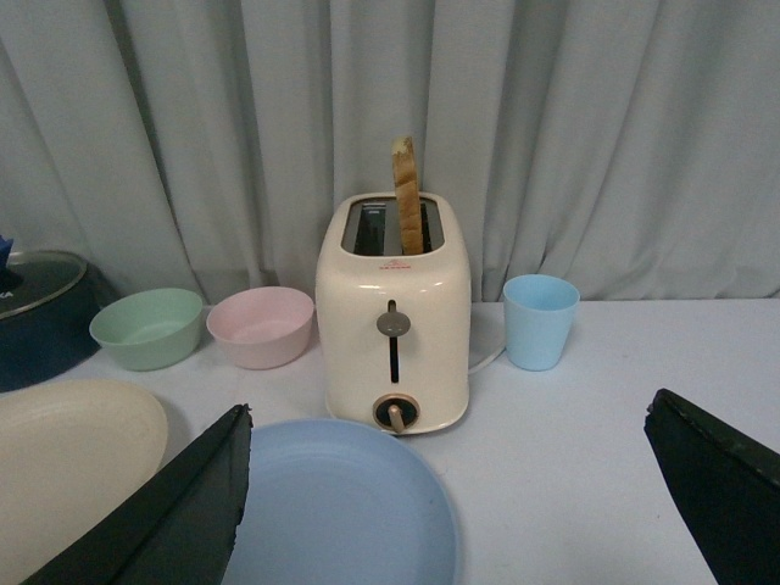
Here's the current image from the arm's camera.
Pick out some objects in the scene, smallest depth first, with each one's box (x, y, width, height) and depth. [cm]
1. cream toaster: [316, 193, 154, 241]; 34.6 cm
2. blue plate: [223, 419, 236, 166]; 37.6 cm
3. bread slice: [392, 136, 32, 119]; 40.1 cm
4. beige plate: [0, 380, 168, 205]; 42.2 cm
5. dark blue pot: [0, 251, 99, 140]; 48.9 cm
6. gray curtain: [0, 0, 780, 302]; 49.6 cm
7. blue cup: [503, 274, 77, 98]; 52.5 cm
8. green bowl: [90, 288, 114, 82]; 58.4 cm
9. pink bowl: [206, 286, 108, 83]; 58.6 cm

